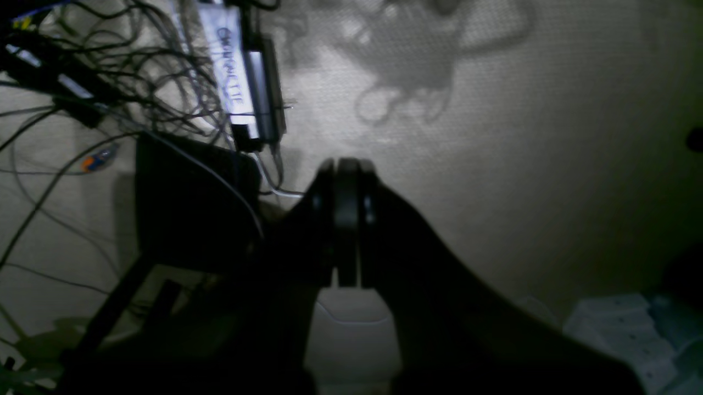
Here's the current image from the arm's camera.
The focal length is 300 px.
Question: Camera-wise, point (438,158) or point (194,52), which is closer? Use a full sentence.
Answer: Comparing point (438,158) with point (194,52), the nearer to the camera is point (194,52).

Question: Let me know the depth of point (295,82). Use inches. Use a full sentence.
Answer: The camera's distance to point (295,82) comes out to 25.6 inches.

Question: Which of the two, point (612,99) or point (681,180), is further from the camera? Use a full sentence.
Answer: Seen from the camera, of point (612,99) and point (681,180) the further one is point (681,180).

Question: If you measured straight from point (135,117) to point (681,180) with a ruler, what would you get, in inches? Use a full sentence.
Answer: The real-world distance between point (135,117) and point (681,180) is approximately 54.4 inches.

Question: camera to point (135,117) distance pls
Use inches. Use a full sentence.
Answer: The estimated depth of point (135,117) from the camera is 24.6 inches.

